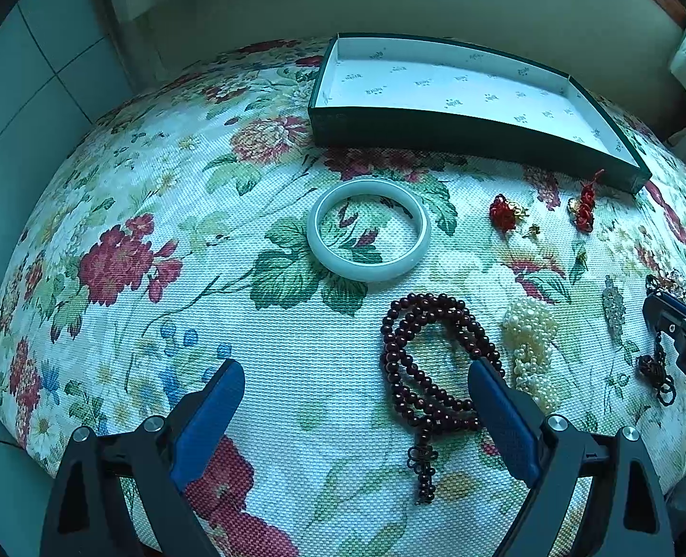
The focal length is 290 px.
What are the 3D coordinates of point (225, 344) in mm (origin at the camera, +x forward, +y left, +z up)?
(141, 61, -34)

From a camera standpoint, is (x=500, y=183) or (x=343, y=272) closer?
(x=343, y=272)

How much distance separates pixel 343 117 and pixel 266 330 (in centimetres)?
14.5

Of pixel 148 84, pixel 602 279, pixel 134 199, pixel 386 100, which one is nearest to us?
pixel 602 279

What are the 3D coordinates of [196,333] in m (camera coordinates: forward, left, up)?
(0.145, 0.080, -0.030)

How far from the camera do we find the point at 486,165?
0.193 meters

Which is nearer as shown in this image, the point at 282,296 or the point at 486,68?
the point at 282,296

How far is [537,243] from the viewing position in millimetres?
160

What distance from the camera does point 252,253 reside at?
16.6cm

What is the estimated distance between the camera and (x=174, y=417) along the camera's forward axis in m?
0.075

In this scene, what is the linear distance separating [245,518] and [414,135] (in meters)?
0.254

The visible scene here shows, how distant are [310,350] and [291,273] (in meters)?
0.044

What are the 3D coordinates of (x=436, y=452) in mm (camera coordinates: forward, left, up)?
(112, -42, -79)

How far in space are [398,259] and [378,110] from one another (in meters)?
0.104

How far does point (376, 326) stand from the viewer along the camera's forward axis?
14.2 centimetres

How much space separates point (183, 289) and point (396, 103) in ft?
0.760

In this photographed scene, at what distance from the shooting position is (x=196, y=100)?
0.273 meters

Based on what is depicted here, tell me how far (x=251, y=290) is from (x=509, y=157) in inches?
8.30

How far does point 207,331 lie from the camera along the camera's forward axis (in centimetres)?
14.5

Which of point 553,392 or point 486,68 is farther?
point 486,68

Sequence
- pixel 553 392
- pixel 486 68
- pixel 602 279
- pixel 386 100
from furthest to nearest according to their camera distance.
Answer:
1. pixel 486 68
2. pixel 386 100
3. pixel 602 279
4. pixel 553 392

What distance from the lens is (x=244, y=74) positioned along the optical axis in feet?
0.969

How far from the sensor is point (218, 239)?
0.566 ft
